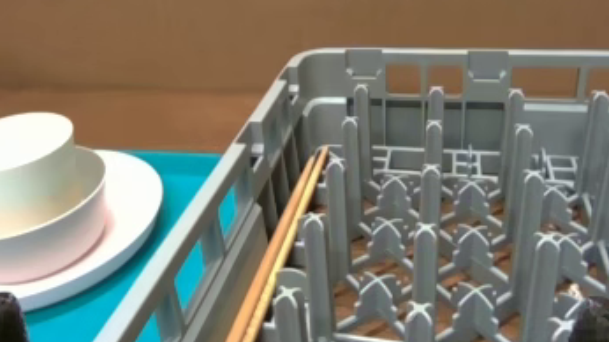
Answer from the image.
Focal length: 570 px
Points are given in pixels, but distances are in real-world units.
Please estimate how far pixel (233, 0) lies from pixel (198, 34).
=> Just about 60 millimetres.
How much deeper does pixel (233, 0) sit in the image than pixel (426, 131)?
=> Close to 181 millimetres.
For pixel (472, 281) and pixel (124, 96), which is farther from the camera?
=> The farther one is pixel (124, 96).
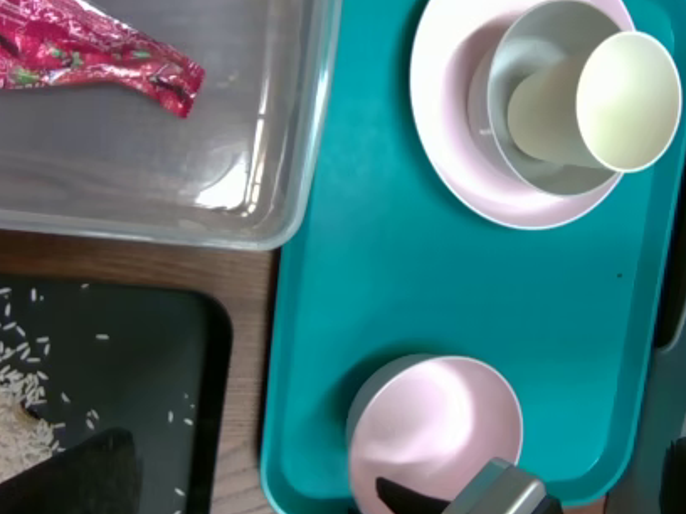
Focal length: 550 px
Please estimate how far pixel (614, 476) lies from pixel (601, 274).
=> Just about 168 millimetres.
How much deeper does pixel (601, 274) sit in the image than pixel (236, 503)?
=> Close to 54 millimetres.
For pixel (594, 157) and pixel (347, 121), which is farther from the camera?
=> The farther one is pixel (347, 121).
